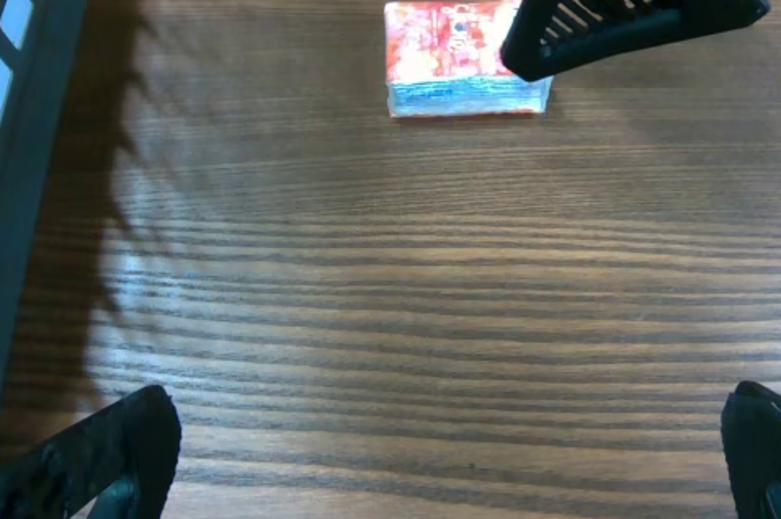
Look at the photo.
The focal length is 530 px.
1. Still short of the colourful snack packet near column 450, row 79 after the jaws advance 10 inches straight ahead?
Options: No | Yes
No
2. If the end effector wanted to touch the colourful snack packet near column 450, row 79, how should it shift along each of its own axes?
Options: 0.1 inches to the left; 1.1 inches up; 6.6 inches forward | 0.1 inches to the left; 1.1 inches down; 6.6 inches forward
0.1 inches to the left; 1.1 inches up; 6.6 inches forward
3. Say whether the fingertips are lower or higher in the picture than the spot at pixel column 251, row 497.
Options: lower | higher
higher
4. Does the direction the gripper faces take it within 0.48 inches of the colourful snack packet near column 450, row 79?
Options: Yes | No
No
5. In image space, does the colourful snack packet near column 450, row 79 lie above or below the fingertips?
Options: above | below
above
